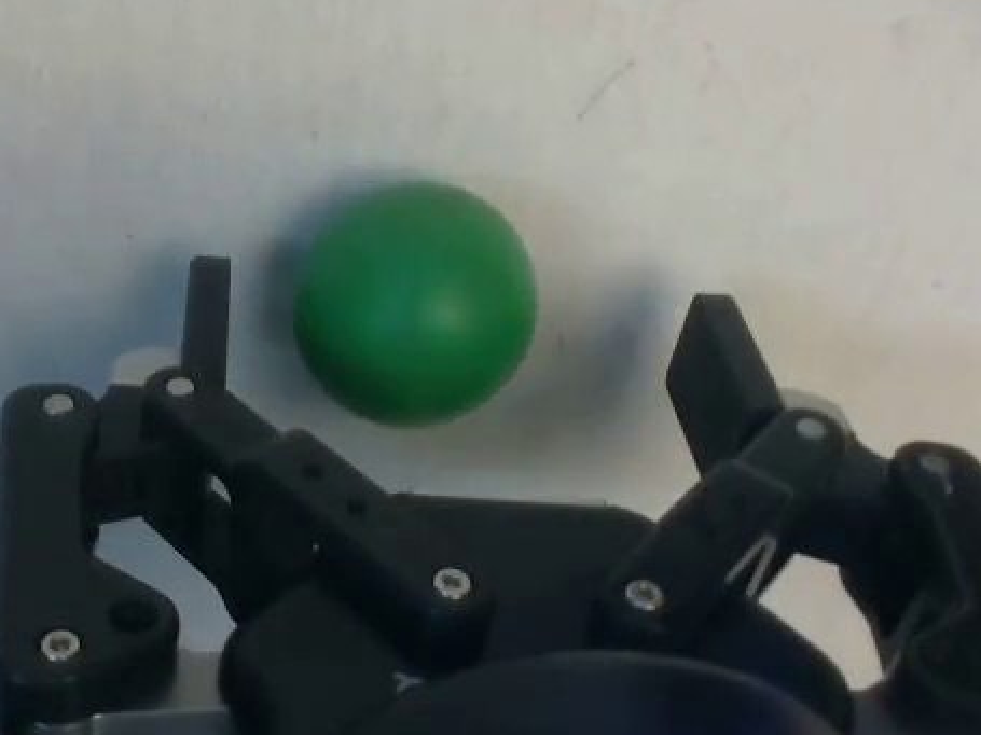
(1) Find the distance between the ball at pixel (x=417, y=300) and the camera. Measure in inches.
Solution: 8.4 in.
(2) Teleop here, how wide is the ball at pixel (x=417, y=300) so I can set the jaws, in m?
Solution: 0.042 m.
